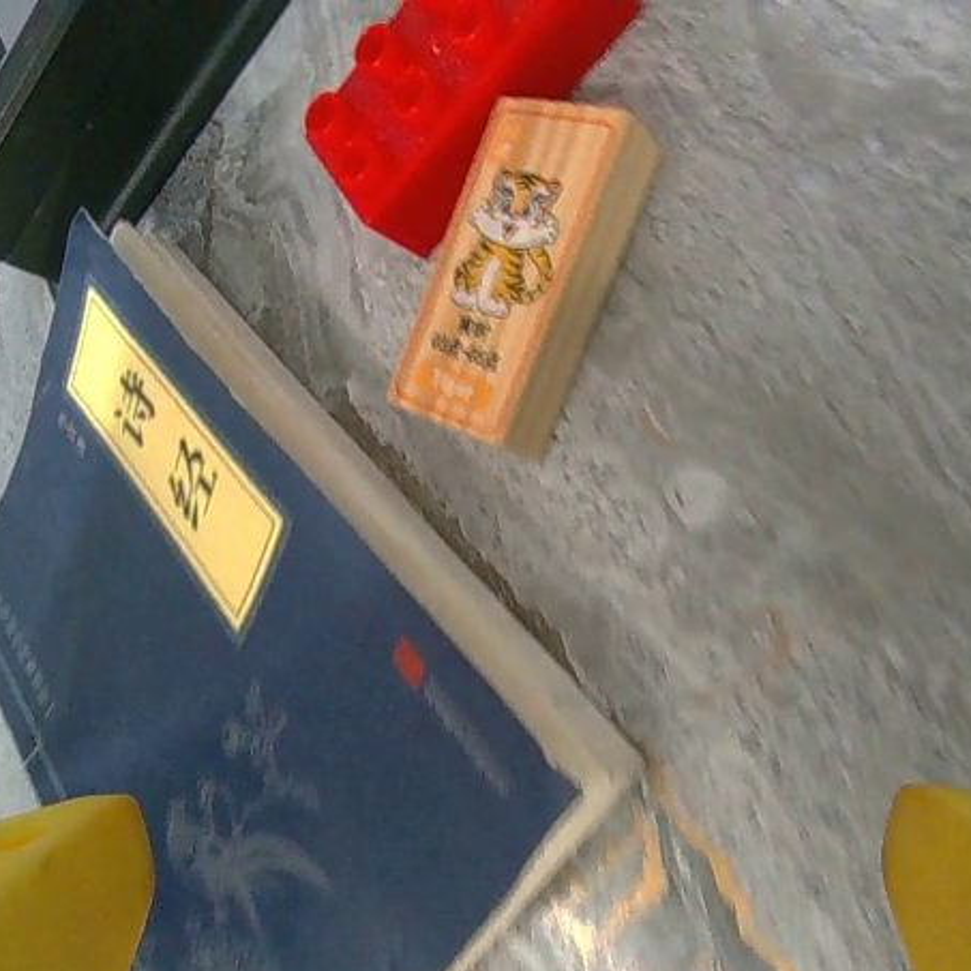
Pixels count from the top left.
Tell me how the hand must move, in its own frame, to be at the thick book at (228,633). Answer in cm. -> 6.0 cm to the left, 2.5 cm down and 7.9 cm forward.
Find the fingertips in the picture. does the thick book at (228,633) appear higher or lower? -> Higher.
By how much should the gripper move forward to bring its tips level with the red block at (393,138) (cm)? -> ~10.6 cm.
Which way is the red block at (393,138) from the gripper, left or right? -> Left.
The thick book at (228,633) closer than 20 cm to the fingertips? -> Yep.
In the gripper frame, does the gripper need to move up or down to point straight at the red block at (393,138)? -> Up.
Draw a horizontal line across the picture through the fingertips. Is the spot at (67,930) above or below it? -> Below.
